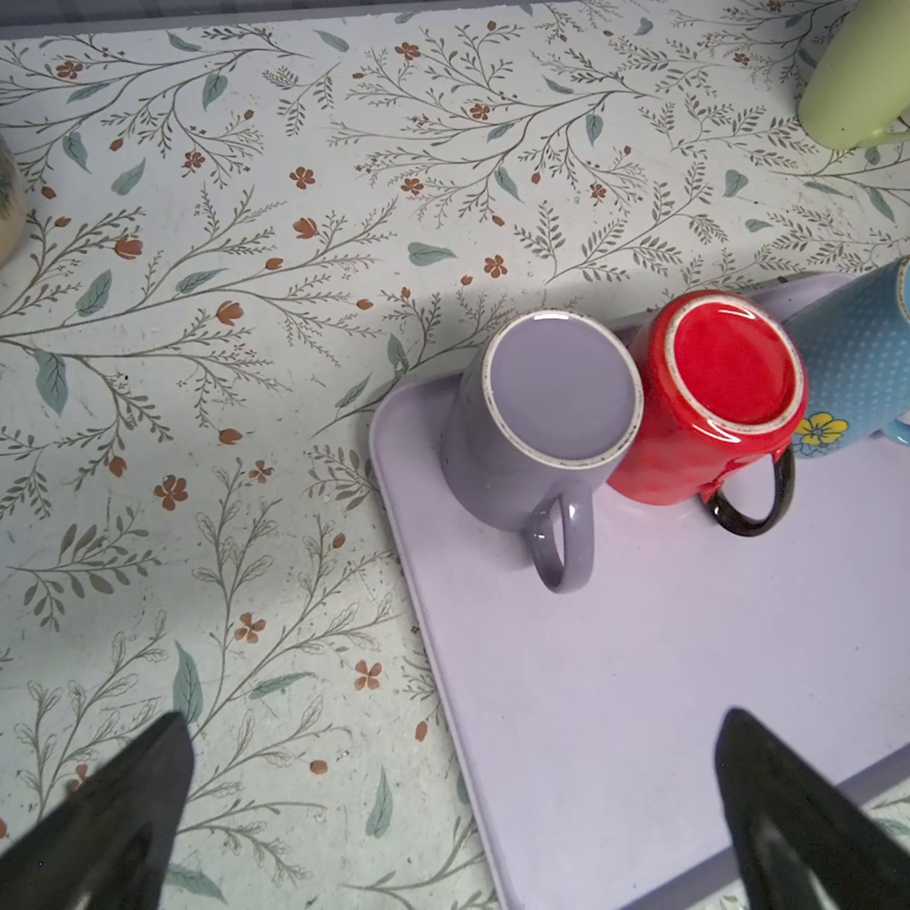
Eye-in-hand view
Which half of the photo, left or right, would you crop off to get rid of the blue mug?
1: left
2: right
2

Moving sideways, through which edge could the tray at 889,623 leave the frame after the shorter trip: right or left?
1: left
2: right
2

